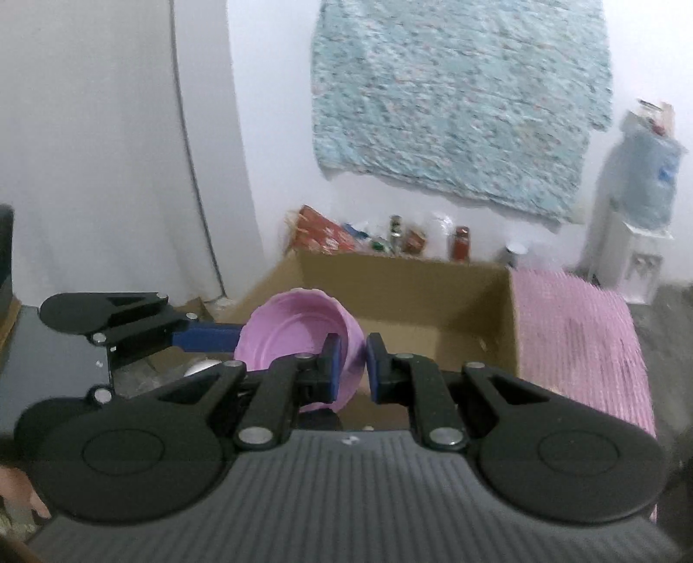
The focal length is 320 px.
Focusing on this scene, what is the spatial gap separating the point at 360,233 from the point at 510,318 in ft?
4.04

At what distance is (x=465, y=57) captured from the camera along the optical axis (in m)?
1.07

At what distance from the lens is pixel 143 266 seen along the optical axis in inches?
42.03

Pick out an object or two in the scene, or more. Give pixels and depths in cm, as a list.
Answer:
- red packet (325, 234): 123.2 cm
- cardboard box (412, 295): 43.9 cm
- pink ribbed mat (576, 338): 39.7 cm

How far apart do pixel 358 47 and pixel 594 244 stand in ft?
4.71

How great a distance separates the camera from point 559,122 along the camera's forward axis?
41.00 inches

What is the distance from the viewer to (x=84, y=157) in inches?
29.80

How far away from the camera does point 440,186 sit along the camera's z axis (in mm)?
1394

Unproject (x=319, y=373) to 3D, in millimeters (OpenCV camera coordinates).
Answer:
(-9, 34, 97)

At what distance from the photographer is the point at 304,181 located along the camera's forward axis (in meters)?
1.41

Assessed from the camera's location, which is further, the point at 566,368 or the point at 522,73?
the point at 522,73

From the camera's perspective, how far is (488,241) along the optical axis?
1.44 metres

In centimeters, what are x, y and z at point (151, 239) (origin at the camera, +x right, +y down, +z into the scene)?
(-77.0, -10.2, 108.4)

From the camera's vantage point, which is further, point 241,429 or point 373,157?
point 373,157

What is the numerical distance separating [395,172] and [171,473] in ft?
4.93

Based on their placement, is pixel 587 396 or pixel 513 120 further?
pixel 513 120

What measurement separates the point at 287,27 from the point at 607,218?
165.1cm

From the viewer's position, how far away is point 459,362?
0.40 metres
